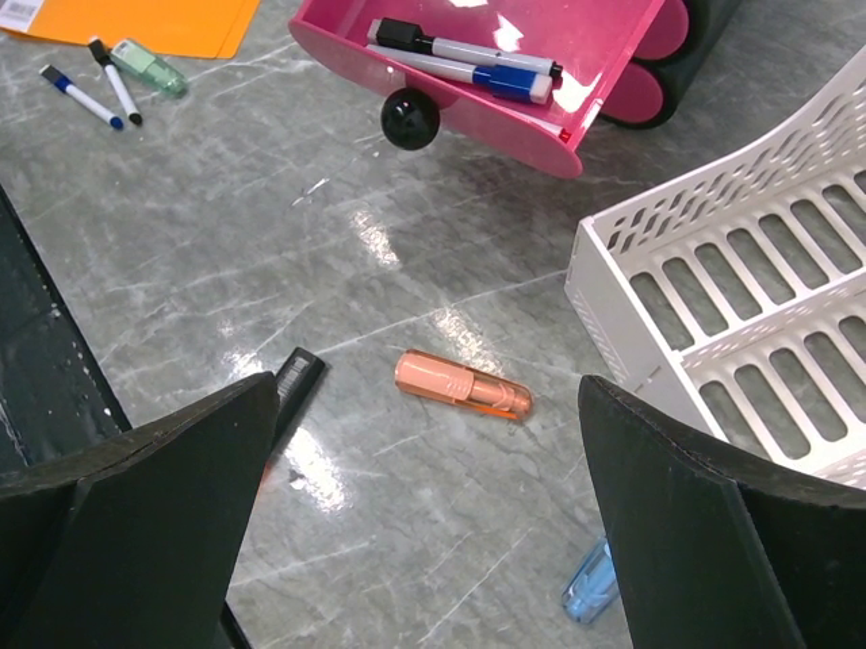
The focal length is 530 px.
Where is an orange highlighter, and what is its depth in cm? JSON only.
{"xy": [422, 375], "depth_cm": 32.9}
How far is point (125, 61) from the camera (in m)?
0.461
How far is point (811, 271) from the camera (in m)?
0.333
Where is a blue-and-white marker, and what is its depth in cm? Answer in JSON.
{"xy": [61, 81], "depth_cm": 46.9}
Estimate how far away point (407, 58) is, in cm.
28.7
